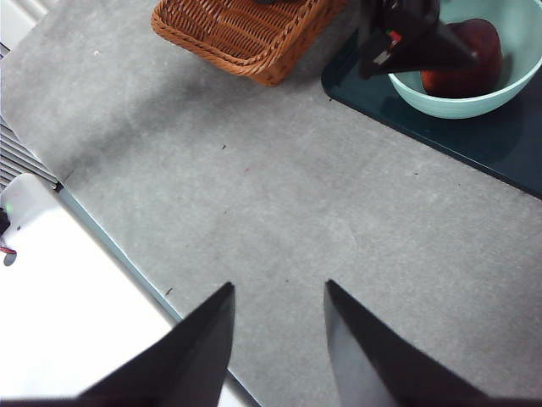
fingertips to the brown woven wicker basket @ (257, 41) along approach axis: 37.0 cm
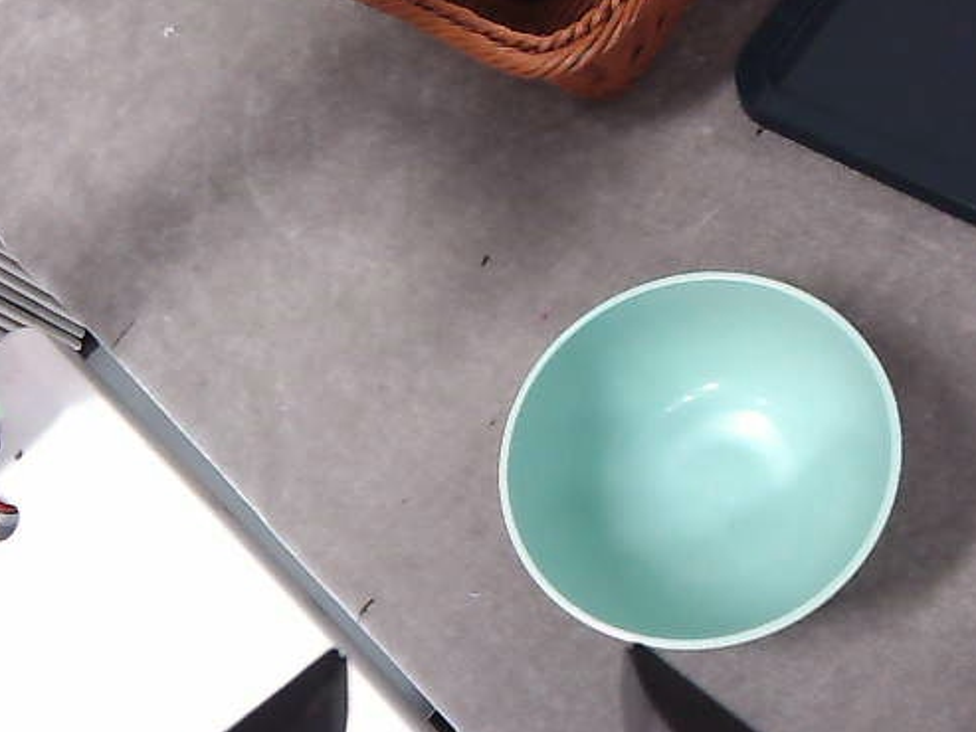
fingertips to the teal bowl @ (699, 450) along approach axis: 19.8 cm
